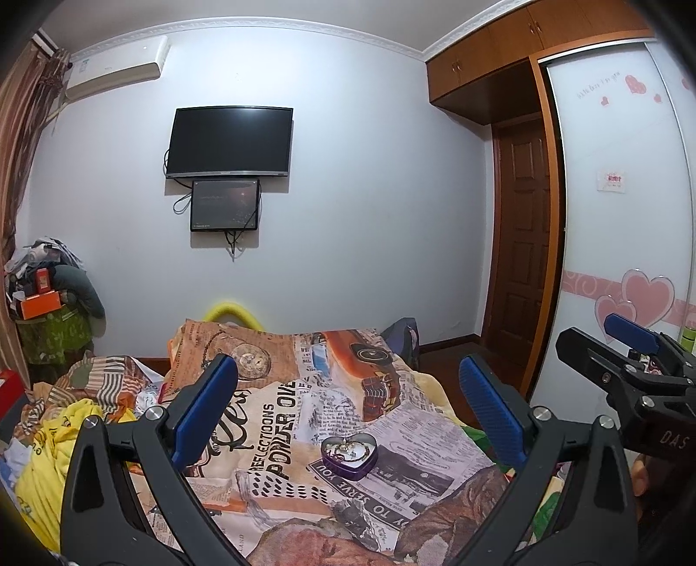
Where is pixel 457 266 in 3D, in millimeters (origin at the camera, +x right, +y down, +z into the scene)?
(891, -118, 2075)

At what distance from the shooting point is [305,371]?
778 millimetres

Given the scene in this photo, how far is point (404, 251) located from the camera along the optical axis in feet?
6.089

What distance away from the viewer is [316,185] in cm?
154.9

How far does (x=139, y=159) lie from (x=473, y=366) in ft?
5.937

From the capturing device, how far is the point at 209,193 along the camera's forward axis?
1.266 meters

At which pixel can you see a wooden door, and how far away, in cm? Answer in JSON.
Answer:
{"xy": [519, 244], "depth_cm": 179.9}

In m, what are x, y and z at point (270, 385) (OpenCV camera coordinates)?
(-0.182, 0.245, 0.572)

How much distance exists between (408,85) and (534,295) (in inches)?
73.59

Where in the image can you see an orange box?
(39, 304)

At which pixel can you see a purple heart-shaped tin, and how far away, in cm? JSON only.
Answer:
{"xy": [349, 451], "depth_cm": 41.3}

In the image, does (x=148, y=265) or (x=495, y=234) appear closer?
(x=148, y=265)

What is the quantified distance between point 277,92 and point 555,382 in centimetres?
226.5

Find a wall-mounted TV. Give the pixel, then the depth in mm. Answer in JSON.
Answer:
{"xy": [231, 142], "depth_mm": 1252}

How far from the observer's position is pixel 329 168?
1557 millimetres

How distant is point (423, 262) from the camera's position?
1.937m

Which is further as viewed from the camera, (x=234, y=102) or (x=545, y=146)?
(x=545, y=146)

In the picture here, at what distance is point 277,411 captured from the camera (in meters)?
0.506

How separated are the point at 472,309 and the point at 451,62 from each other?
2.102 meters

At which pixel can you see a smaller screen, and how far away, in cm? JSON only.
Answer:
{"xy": [225, 204], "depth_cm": 131.2}

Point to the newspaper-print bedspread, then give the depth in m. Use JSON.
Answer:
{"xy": [287, 418], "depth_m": 0.494}

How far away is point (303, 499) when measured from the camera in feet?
0.938

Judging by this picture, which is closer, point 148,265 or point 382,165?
point 148,265
